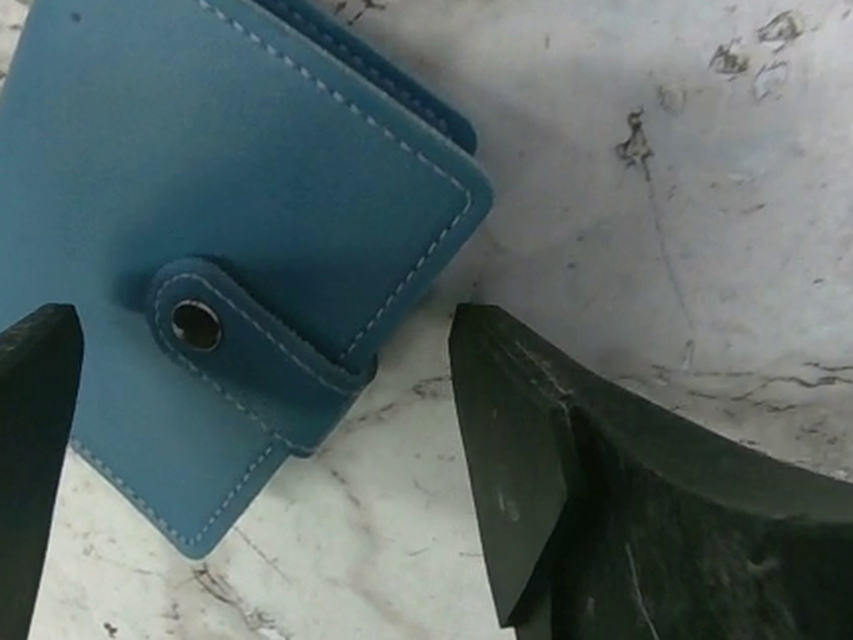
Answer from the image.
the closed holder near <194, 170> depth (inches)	5.3
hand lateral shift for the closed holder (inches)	left: 0.4
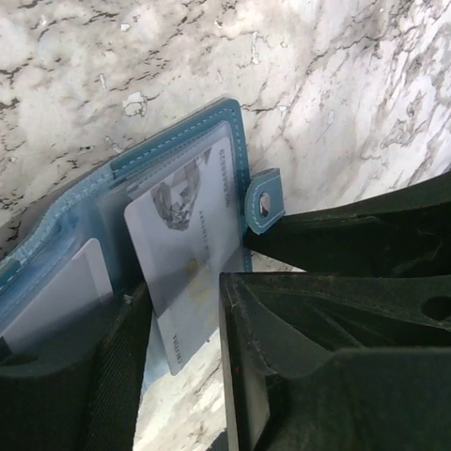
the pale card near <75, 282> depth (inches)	4.2
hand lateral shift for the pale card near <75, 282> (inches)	left: 1.1
